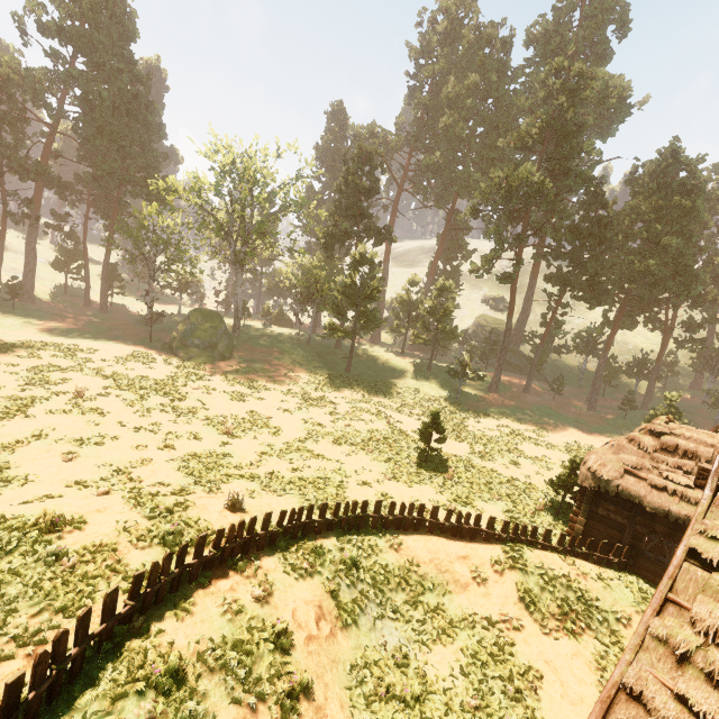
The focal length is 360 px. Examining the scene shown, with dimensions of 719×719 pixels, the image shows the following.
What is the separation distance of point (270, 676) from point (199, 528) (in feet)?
15.5

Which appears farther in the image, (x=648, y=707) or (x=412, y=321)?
(x=412, y=321)

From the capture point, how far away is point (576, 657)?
11938mm

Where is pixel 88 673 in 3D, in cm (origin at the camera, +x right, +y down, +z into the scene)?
(-511, 591, 677)

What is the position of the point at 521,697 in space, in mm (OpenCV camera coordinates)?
(4646, 9662, 10289)

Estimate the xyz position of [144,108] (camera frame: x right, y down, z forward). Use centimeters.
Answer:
(-2607, -3043, 4356)

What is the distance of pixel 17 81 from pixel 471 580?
67.0 metres

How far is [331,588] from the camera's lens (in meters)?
11.6

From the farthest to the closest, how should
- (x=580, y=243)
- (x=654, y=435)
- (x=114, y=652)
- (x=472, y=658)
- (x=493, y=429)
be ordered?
(x=580, y=243), (x=493, y=429), (x=654, y=435), (x=472, y=658), (x=114, y=652)

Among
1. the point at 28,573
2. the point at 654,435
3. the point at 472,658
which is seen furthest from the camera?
the point at 654,435

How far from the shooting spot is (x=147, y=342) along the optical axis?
130 ft

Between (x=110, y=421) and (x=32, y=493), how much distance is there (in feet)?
24.1

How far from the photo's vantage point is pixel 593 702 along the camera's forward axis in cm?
1052

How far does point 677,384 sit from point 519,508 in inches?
2187

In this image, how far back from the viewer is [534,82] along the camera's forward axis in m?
46.9

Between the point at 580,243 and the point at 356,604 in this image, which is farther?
the point at 580,243

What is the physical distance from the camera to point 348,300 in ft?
131

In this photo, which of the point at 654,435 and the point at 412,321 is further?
the point at 412,321

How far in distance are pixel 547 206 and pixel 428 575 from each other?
40641mm

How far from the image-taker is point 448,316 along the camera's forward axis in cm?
4128

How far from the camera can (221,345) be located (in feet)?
127

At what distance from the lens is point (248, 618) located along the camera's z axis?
9.39 m

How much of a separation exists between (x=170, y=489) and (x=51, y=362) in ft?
64.7
